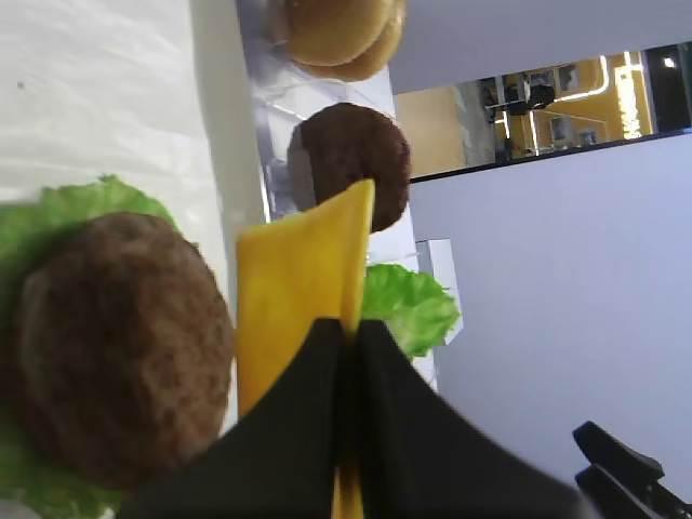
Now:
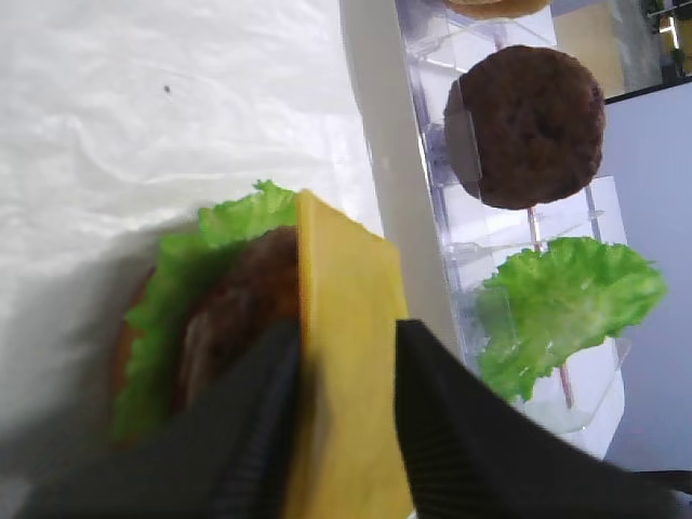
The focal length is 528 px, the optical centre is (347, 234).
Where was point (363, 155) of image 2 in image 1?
[208, 174]
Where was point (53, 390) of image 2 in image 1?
out of view
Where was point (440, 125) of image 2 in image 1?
[283, 162]
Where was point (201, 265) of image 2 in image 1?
[41, 233]
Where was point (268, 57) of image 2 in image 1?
[123, 76]
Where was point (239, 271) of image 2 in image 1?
[77, 239]
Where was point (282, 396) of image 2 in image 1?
on the gripper
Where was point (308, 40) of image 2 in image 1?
[163, 68]
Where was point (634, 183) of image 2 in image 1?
[466, 247]
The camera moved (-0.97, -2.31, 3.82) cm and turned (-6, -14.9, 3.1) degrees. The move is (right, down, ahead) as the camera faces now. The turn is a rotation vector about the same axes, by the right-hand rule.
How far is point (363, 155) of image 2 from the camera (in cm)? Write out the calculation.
Match in image 1: (208, 174)
Lens distortion: small
Without the rotation = (208, 174) rotated by (6, 14.9, -3.1) degrees = (343, 124)
Shift in y = 124 - 155 = -31 px
Pixels from centre = 124 - 234 = -110 px
Depth = (focal length * move down - pixels from centre * move ahead) / shift = (528 * (-2.31) - (-110) * 3.82) / (-31) = (-1219.68 - (-420.2)) / (-31) = -799.48 / (-31) = 25.8 cm
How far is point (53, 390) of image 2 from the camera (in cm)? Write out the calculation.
Match in image 1: out of view, so can't triangulate
Depth: about 13.4 cm
